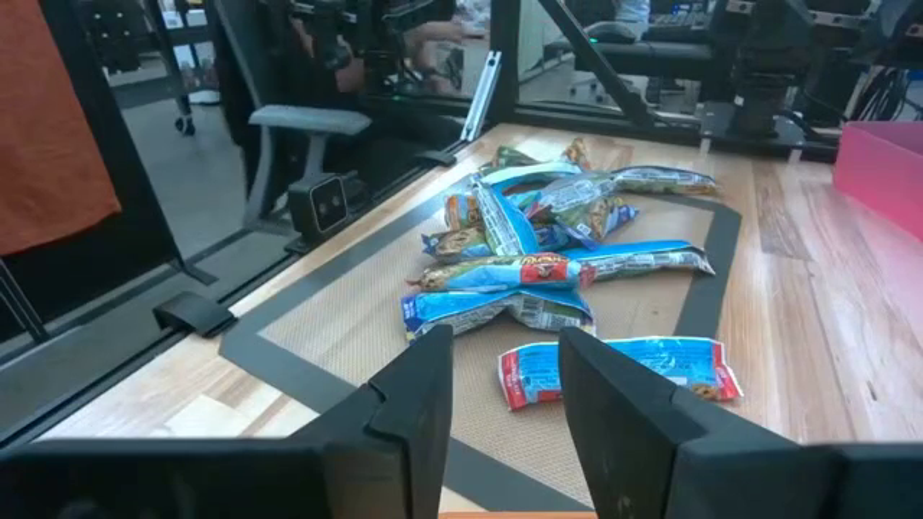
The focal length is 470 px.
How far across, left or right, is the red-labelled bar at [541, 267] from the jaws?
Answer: 4.1 centimeters to the right
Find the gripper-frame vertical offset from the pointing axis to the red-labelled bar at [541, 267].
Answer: 5.8 centimeters down
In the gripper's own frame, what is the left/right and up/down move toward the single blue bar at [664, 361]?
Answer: 10.3 centimeters to the right, 9.1 centimeters down
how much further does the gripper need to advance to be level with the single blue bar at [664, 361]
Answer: 13.2 centimeters
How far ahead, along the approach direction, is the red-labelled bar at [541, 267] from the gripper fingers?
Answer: 19.4 centimeters
